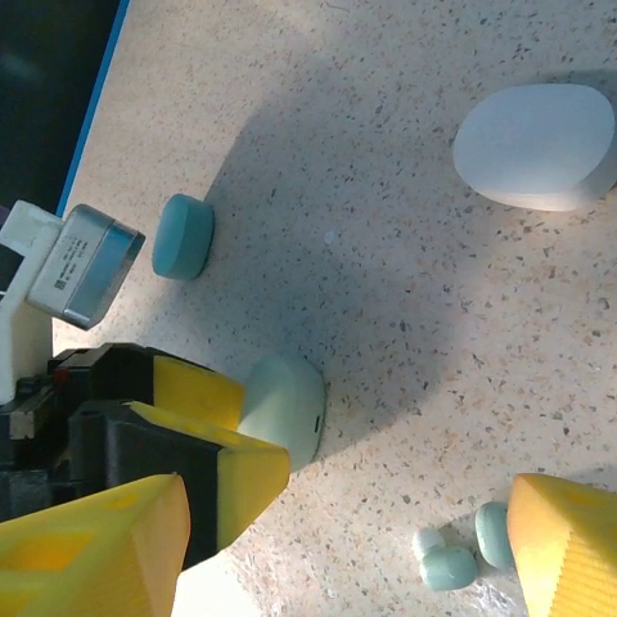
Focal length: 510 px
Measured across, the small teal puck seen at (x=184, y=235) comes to 1.6 inches.
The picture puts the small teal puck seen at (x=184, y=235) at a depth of 13.2 inches.
